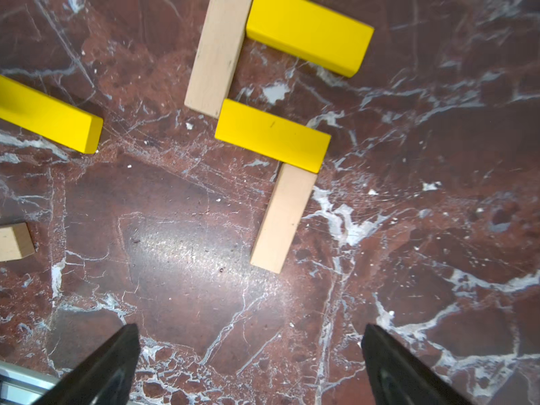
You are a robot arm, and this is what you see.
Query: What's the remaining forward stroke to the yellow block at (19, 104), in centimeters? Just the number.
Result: 13.2
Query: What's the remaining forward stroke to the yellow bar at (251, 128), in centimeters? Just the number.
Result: 12.6
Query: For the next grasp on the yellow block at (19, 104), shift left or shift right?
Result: left
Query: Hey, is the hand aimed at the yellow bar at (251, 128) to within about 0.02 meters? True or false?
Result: False.
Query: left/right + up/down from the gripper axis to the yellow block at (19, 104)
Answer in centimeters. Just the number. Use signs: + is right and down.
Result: [-18.8, -7.2]
